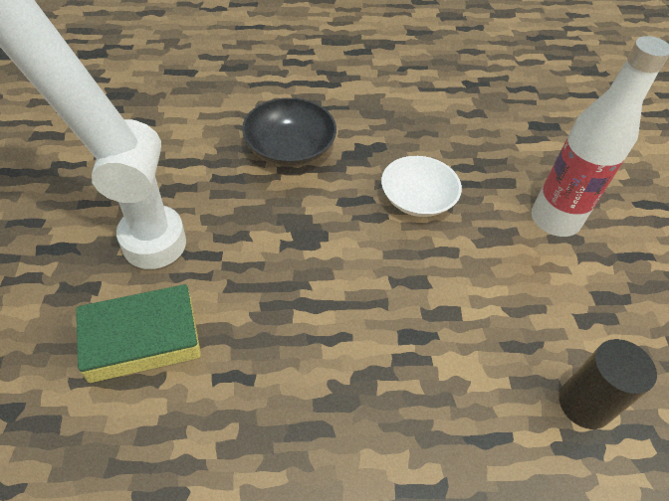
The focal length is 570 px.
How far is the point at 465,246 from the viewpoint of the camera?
65.3 cm

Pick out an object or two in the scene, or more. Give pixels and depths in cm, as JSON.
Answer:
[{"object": "cylinder", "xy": [607, 384], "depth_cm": 47.1}, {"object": "bottle", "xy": [598, 143], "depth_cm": 56.1}, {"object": "bowl", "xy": [421, 186], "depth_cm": 70.1}]

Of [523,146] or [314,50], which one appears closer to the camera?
[523,146]

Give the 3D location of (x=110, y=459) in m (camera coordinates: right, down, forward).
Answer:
(-0.195, 0.182, 0.488)

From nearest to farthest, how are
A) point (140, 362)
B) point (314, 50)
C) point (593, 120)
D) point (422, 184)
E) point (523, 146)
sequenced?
point (140, 362), point (593, 120), point (422, 184), point (523, 146), point (314, 50)

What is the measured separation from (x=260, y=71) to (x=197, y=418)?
1.723ft

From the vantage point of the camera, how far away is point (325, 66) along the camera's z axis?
847mm

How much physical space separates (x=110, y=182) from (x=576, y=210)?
487 millimetres

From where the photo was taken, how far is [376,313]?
0.592 metres

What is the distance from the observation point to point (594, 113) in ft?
1.832

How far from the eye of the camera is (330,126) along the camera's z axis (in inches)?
28.72

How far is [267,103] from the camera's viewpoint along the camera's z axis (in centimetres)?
73.8

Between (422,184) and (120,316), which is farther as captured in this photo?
(422,184)

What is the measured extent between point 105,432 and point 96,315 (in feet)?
0.359

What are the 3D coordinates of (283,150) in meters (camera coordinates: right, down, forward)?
(-0.066, -0.129, 0.726)

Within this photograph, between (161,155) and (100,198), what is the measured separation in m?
0.096

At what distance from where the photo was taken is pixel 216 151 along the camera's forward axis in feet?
2.378

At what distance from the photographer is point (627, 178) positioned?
2.411ft
